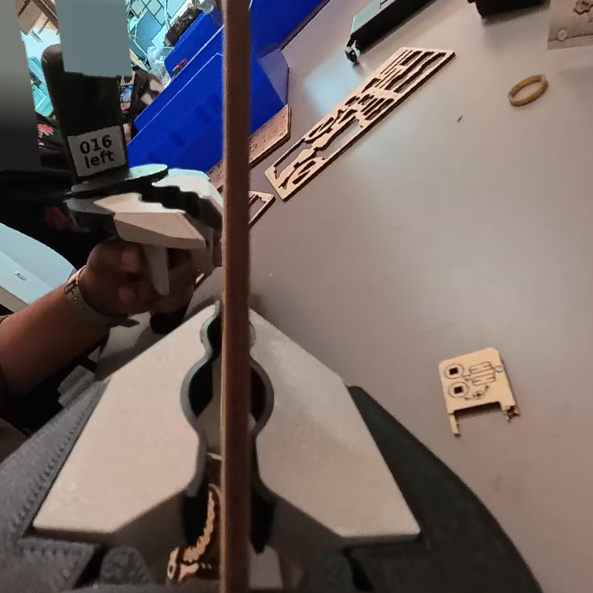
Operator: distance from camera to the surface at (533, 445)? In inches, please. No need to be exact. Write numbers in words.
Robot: six inches
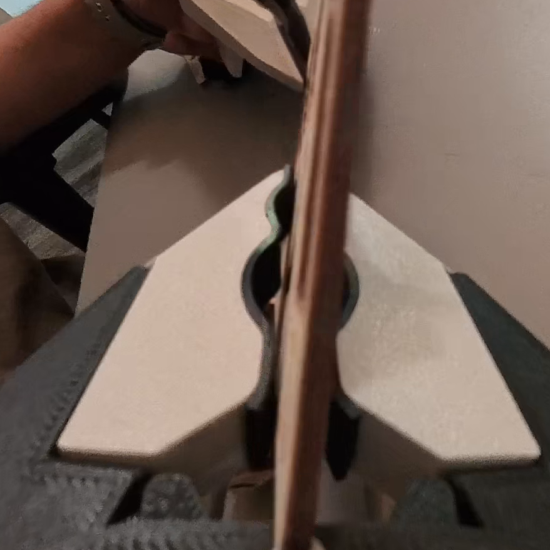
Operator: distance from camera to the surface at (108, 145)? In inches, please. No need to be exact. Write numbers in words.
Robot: fifteen inches
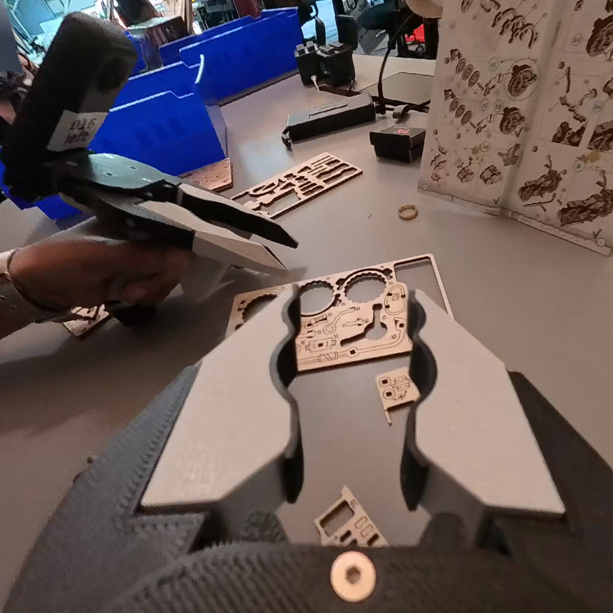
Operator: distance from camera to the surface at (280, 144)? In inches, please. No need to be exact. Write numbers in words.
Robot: twenty-two inches
